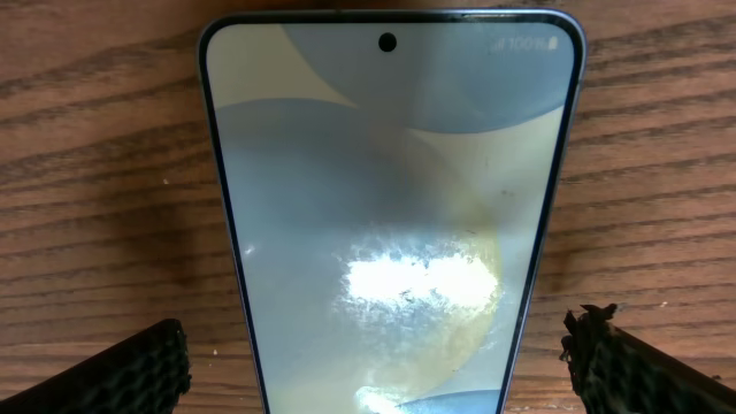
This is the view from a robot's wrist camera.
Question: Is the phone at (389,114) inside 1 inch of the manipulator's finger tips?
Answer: no

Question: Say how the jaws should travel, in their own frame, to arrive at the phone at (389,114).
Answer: right 0.005 m, up 0.056 m, forward 0.006 m

